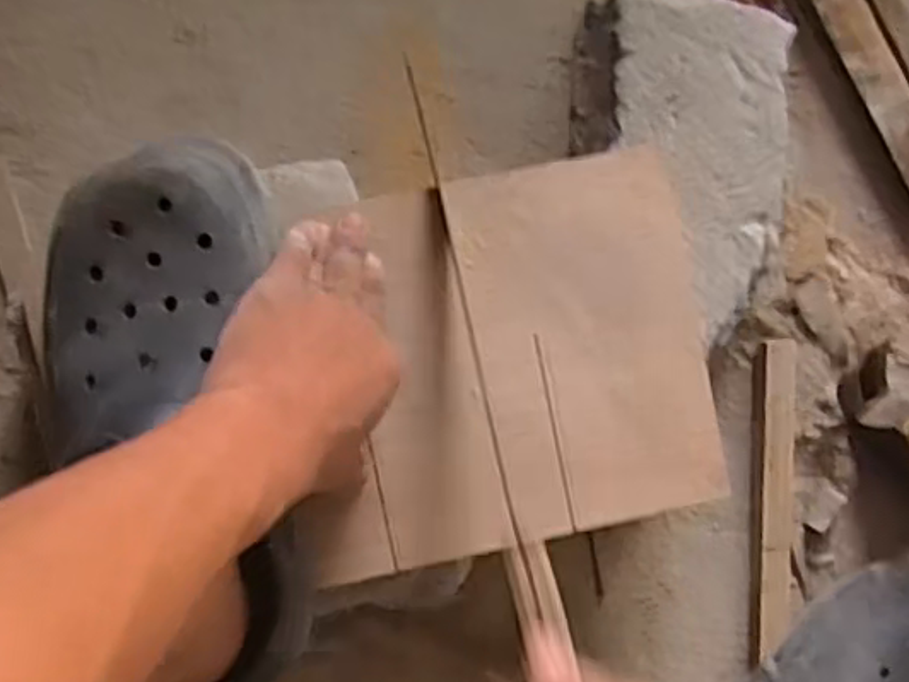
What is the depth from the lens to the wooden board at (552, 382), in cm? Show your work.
Edge pixels: (304, 515), (720, 431)
True span parallel to the image plane ≈ 23.1 cm
Span in the image = √((720 − 304)² + (515 − 431)²) = 424 px
Focal length ≈ 980 px
Depth = focal length × true span / span in the image = 980 × 23.1 / 424 = 53.4 cm
